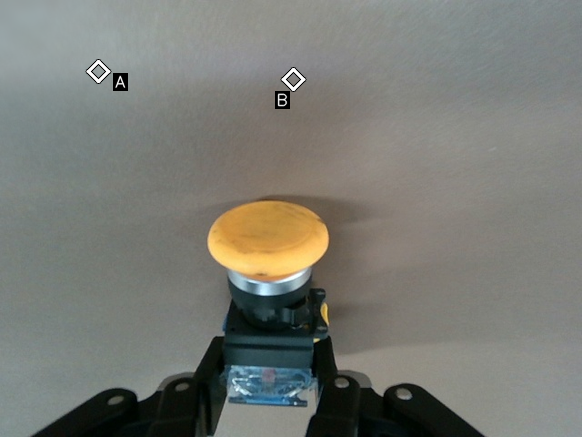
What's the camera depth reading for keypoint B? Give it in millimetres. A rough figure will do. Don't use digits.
One hundred fourteen millimetres

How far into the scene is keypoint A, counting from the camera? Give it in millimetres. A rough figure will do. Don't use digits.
One hundred fifteen millimetres

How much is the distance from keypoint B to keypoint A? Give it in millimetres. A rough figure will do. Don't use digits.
Sixty-four millimetres

